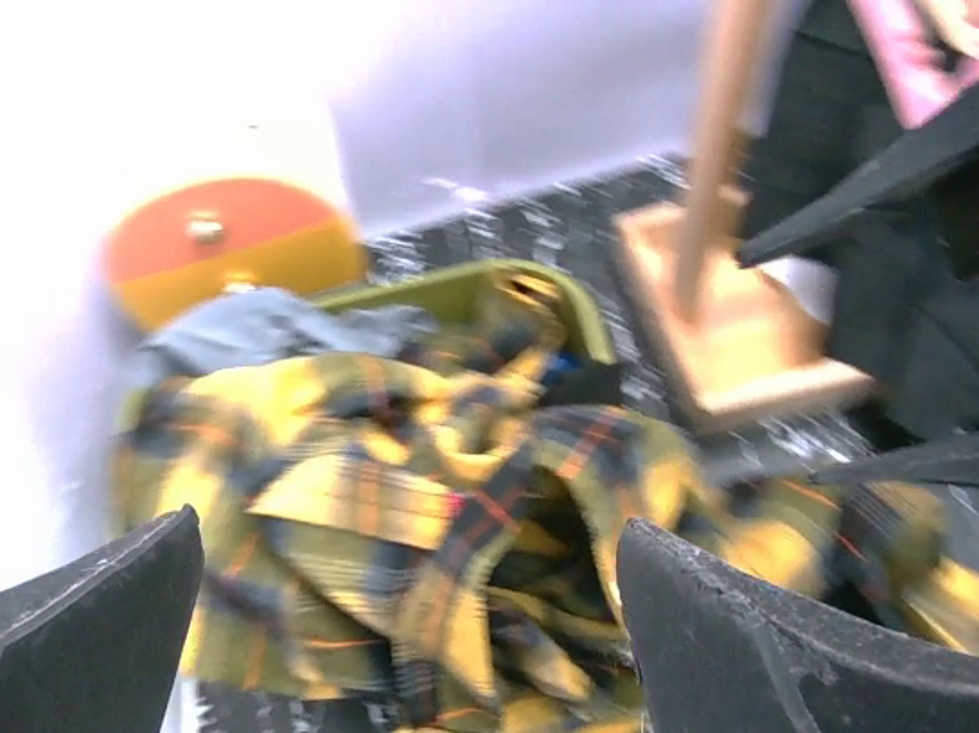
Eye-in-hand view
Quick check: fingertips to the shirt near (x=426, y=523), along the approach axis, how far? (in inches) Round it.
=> 4in along the approach axis.
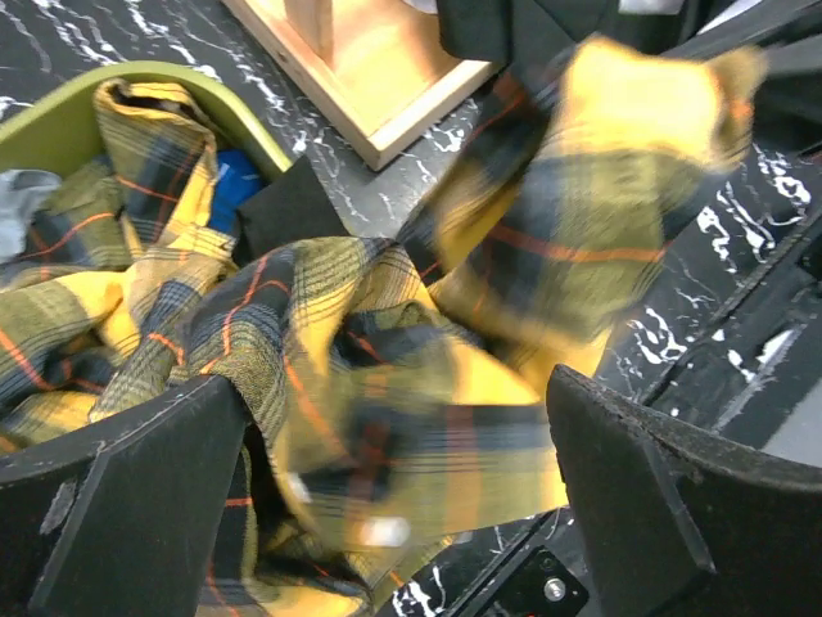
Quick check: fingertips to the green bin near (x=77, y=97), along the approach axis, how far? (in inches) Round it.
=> 8in along the approach axis.
